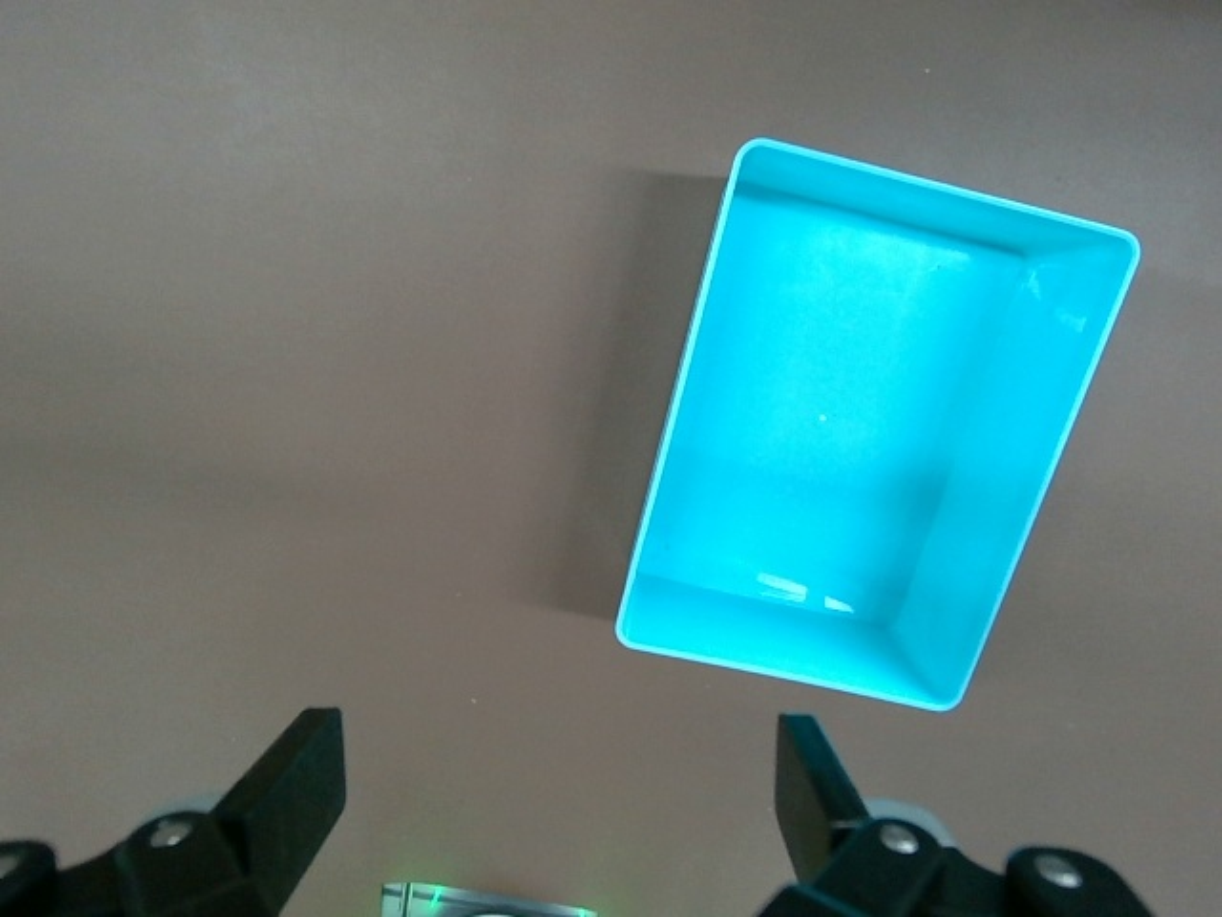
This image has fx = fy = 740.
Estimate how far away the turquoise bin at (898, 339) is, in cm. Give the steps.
Actual size ≈ 25.0 cm
Edges: (676, 387), (1048, 482)
Size in the image = √((1048 - 676)² + (482 - 387)²) = 384 px
Distance from the camera = focal length × actual size / size in the image = 740 × 25.0 / 384 = 48.2 cm
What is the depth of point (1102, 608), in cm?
58.9
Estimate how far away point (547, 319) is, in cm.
53.5
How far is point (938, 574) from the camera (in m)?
0.54
